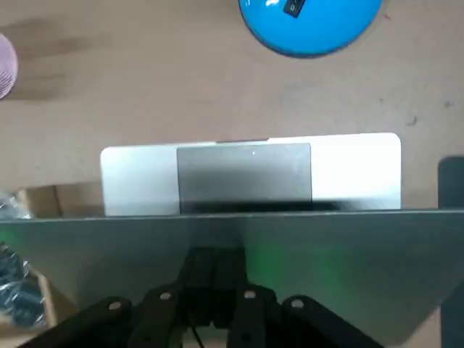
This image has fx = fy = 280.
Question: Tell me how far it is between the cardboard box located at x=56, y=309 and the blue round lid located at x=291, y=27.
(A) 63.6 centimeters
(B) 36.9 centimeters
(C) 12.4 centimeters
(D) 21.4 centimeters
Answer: (B) 36.9 centimeters

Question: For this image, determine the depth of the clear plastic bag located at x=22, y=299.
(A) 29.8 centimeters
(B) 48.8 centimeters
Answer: (A) 29.8 centimeters

